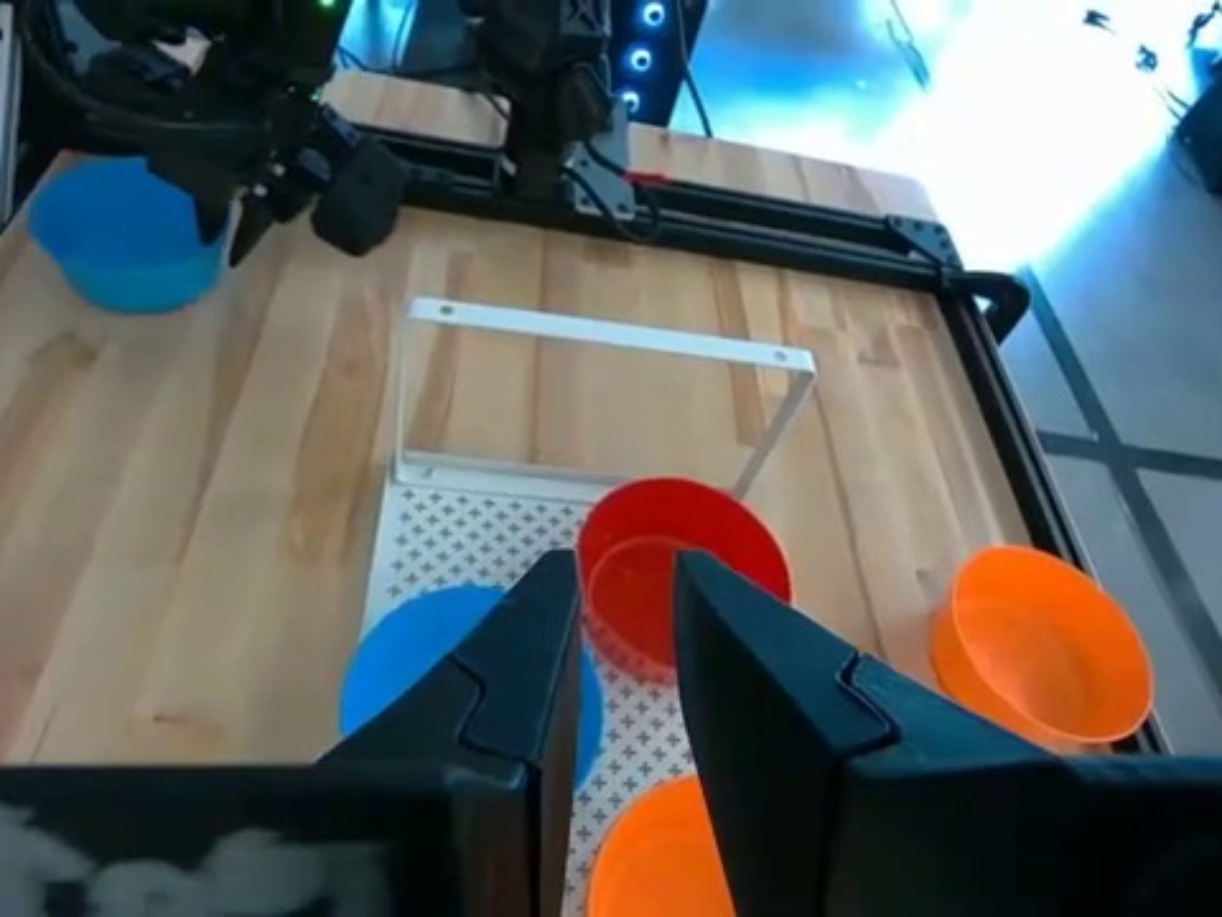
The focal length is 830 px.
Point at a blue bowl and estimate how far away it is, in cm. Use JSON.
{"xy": [115, 217], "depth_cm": 56.2}
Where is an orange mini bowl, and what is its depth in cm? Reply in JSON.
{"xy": [1042, 666], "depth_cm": 50.2}
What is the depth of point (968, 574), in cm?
49.2
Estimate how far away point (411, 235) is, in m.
0.64
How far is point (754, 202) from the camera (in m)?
0.72
